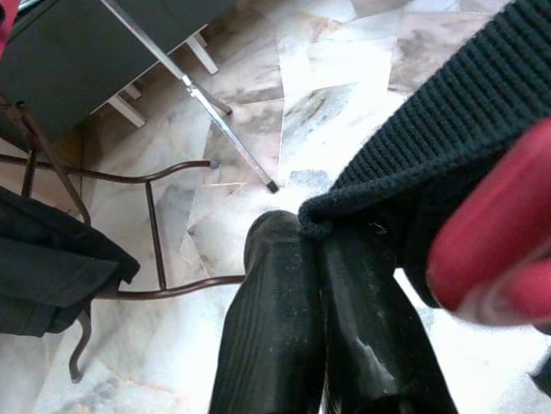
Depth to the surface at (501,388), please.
about 22.6 inches
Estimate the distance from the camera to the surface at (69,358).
about 39.2 inches
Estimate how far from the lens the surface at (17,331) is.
about 17.1 inches
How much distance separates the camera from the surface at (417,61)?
about 37.6 inches
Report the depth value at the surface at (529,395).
about 21.9 inches
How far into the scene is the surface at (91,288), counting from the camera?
about 16.6 inches
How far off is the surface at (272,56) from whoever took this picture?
about 49.4 inches
